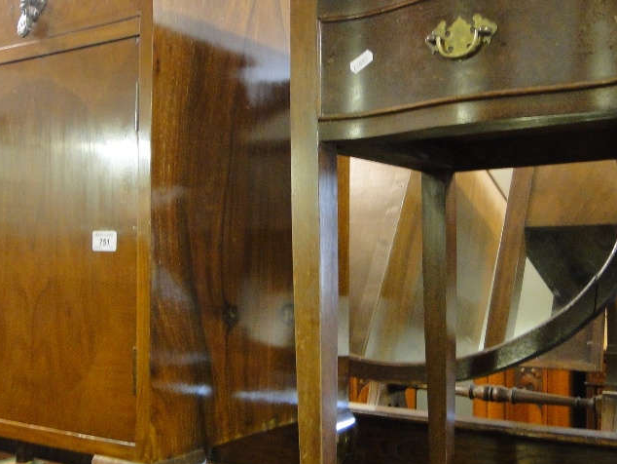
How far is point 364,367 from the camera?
179 cm

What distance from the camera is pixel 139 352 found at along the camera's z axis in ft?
3.53

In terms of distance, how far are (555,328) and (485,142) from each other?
1.61ft

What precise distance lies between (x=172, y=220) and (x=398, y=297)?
1.24 meters

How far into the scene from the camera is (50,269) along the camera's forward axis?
1.21m

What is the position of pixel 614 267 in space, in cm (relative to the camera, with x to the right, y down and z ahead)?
(61, 7, 150)

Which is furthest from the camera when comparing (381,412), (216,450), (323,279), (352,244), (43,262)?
(352,244)

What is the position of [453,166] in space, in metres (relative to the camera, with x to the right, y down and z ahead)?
(0.25, -0.12, 1.33)

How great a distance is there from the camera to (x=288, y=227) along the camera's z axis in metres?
1.33

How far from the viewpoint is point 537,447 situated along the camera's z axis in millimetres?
1287

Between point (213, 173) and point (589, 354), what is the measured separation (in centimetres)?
157

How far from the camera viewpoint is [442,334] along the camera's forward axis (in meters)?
1.27

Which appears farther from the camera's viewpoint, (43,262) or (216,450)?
(216,450)

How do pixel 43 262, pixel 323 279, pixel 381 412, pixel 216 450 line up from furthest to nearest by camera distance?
1. pixel 216 450
2. pixel 381 412
3. pixel 43 262
4. pixel 323 279

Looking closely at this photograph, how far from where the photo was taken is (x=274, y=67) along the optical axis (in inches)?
51.3

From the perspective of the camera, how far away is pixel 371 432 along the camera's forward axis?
148cm

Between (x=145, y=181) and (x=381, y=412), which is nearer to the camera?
(x=145, y=181)

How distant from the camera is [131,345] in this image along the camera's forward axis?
1.09 metres

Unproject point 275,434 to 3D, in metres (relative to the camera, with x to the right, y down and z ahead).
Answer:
(-0.07, 0.42, 1.62)

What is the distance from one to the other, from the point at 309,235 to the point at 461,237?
1.64 m

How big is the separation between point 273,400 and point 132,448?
29 centimetres

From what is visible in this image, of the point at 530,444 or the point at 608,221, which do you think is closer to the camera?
the point at 530,444

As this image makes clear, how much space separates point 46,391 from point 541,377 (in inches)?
81.3
